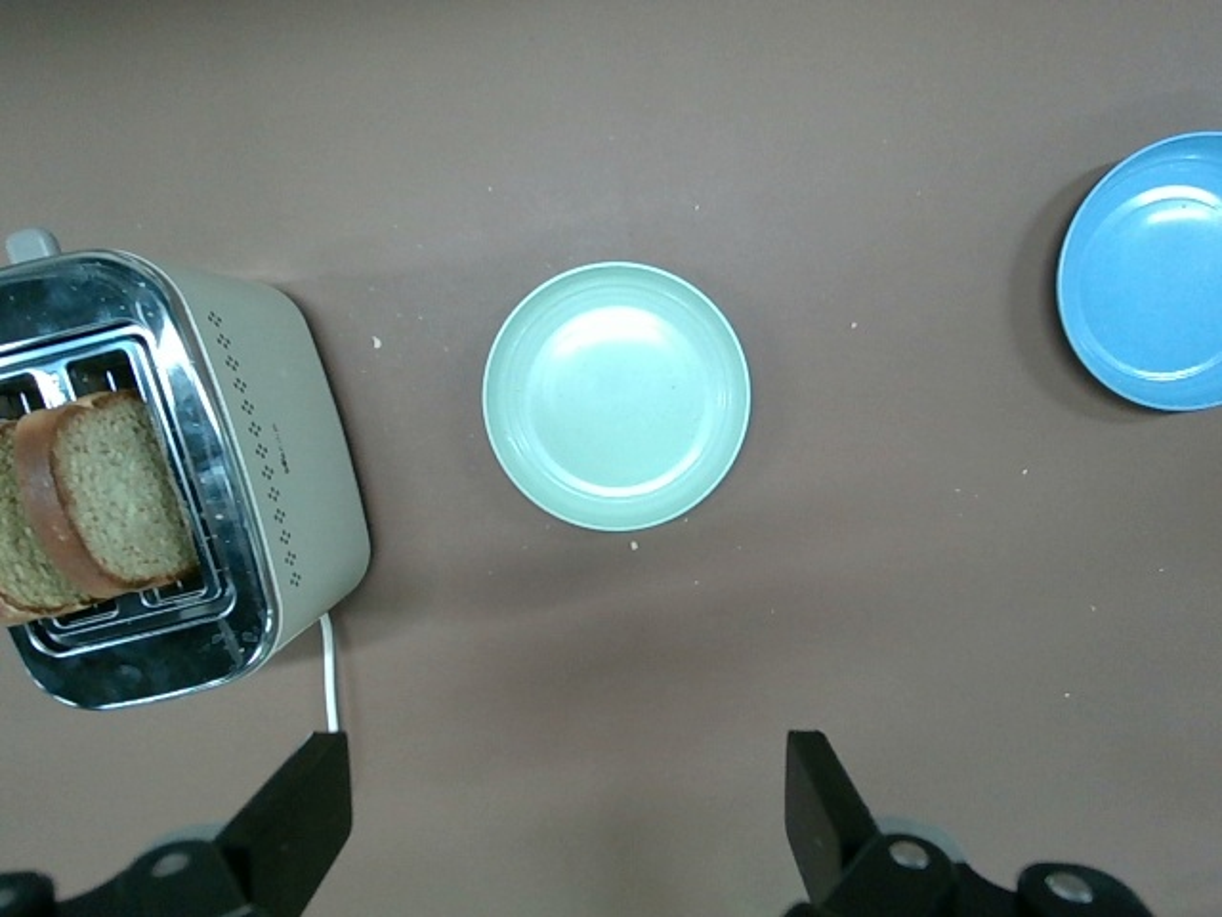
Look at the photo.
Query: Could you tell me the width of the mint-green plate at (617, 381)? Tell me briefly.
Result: Probably around 197 millimeters.
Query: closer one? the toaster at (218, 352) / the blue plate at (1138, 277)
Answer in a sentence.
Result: The toaster is the nearer one.
